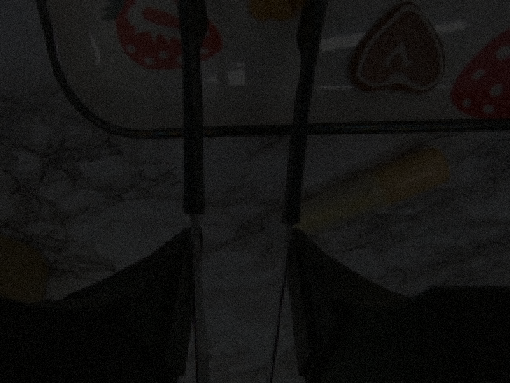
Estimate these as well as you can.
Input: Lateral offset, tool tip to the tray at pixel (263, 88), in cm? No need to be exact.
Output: right: 1 cm
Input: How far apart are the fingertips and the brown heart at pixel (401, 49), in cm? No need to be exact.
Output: 13 cm
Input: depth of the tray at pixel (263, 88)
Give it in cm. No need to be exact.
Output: 18 cm
